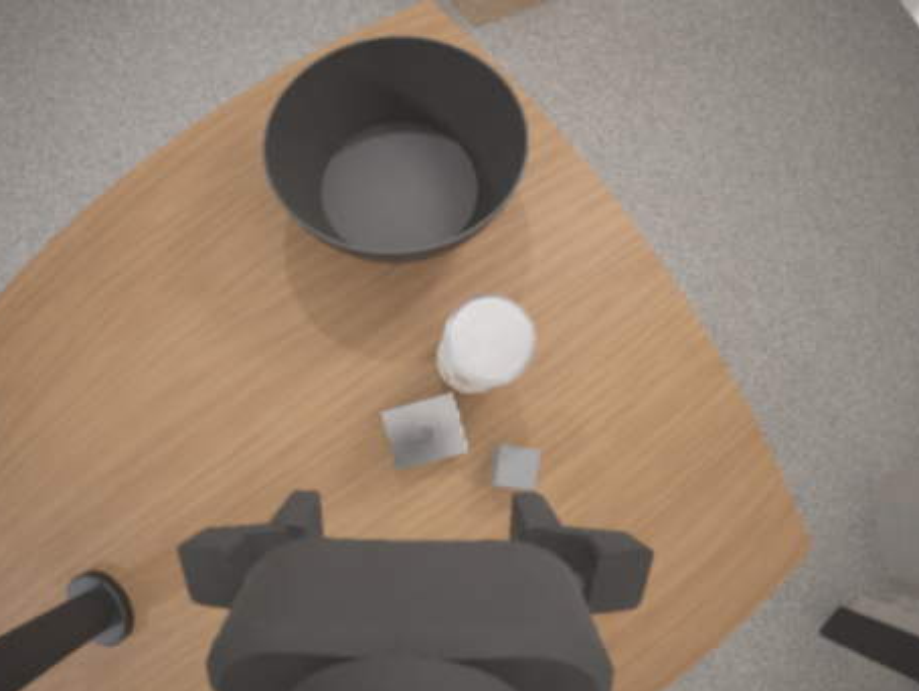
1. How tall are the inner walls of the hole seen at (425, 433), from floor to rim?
1.6 cm
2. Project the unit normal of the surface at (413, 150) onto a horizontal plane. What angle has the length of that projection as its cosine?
90 degrees
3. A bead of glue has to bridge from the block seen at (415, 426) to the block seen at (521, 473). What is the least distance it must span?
2.5 cm
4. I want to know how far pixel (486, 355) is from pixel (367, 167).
26.4 cm
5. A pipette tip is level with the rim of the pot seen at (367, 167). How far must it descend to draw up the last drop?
10.6 cm
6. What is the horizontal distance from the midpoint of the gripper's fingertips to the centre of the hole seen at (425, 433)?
2.2 cm
